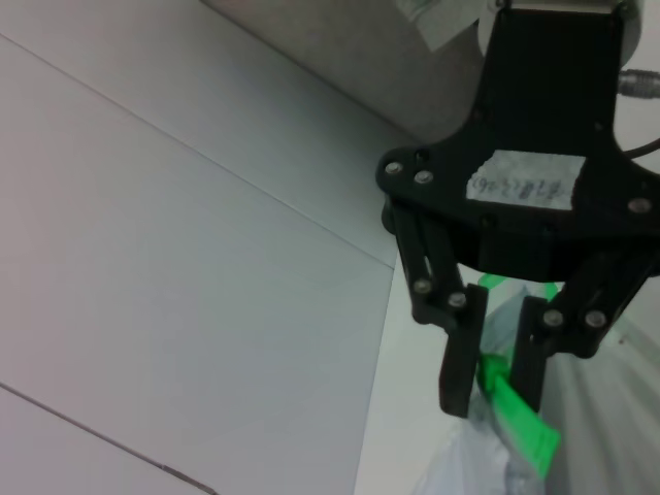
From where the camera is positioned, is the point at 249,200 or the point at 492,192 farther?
the point at 249,200

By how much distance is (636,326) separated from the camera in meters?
0.34

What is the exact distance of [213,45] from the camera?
3.051 feet

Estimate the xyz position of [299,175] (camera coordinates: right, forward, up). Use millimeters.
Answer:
(-32, 865, 103)

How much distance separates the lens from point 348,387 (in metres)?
0.69

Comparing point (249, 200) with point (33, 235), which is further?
point (249, 200)

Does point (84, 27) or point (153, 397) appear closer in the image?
point (153, 397)

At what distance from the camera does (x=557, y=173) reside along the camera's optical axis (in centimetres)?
18.2

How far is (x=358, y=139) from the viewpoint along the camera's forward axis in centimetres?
99.8

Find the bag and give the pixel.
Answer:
[464, 469]

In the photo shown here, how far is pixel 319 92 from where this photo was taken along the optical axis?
1.01 metres

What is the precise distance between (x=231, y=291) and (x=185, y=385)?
0.420ft

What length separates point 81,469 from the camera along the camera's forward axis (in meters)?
0.50

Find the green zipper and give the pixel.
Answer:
(521,422)

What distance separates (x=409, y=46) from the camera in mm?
972

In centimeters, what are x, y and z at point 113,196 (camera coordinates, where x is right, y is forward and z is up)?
(-22.3, 67.4, 5.7)

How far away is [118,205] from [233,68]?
1.142 ft

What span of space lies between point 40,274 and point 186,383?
165mm

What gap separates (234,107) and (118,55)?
16.1 cm
